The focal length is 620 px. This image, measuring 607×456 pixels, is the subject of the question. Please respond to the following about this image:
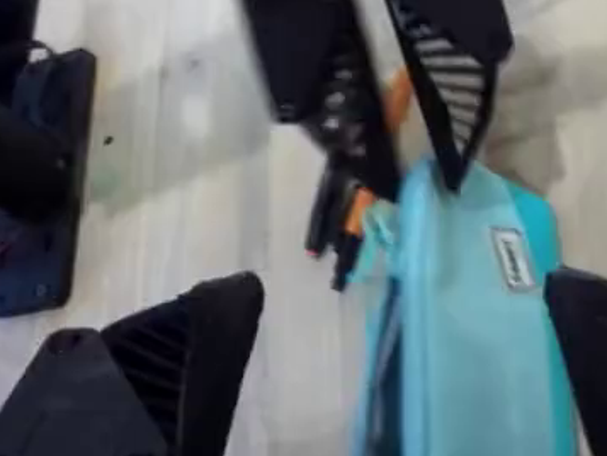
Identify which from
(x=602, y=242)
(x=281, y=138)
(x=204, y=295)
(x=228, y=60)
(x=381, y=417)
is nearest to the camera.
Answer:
(x=204, y=295)

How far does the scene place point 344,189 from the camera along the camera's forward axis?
369 millimetres

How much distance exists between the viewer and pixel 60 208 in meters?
0.463

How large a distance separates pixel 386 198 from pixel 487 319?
6.6 centimetres

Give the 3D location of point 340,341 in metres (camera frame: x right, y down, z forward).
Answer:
(0.021, 0.063, 0.345)

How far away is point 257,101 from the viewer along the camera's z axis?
427mm

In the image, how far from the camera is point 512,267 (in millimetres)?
262

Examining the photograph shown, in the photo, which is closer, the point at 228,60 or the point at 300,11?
the point at 300,11

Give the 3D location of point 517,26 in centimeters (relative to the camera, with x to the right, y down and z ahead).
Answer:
(12.6, -11.9, 35.5)

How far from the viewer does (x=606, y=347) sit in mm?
138

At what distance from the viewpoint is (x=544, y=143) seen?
325 millimetres

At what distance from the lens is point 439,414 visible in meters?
0.216

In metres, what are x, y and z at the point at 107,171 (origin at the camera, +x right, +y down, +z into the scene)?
(-0.136, -0.040, 0.468)

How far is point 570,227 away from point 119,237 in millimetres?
294

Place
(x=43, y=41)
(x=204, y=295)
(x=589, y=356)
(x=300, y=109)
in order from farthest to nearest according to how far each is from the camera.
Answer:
1. (x=43, y=41)
2. (x=300, y=109)
3. (x=204, y=295)
4. (x=589, y=356)

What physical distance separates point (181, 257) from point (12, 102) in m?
0.216

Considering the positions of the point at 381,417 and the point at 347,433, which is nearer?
the point at 381,417

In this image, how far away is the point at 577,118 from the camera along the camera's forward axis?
321 mm

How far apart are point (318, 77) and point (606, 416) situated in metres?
0.162

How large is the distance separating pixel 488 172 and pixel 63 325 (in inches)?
12.23

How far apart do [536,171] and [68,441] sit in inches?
10.62

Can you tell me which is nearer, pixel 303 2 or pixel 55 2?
pixel 303 2

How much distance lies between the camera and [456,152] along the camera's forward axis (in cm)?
24.8
